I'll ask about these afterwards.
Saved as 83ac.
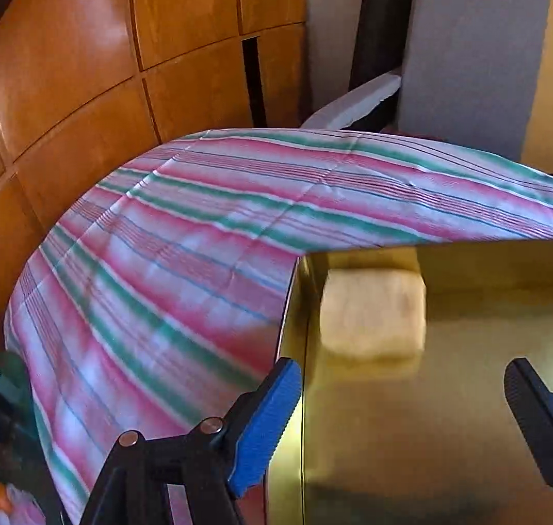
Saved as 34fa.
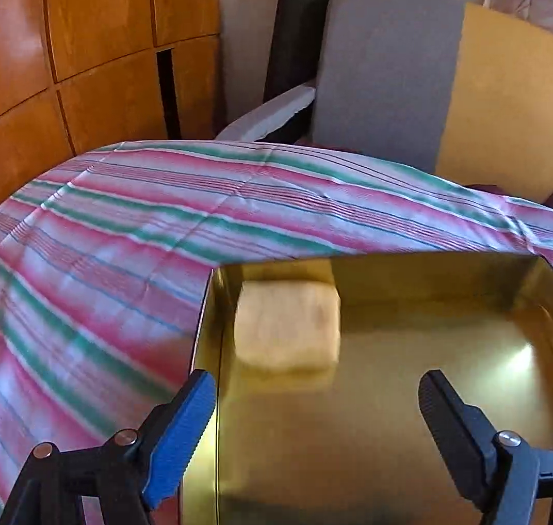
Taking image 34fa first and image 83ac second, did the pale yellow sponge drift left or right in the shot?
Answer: Right.
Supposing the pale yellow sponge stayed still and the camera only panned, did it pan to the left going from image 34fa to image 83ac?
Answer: Yes.
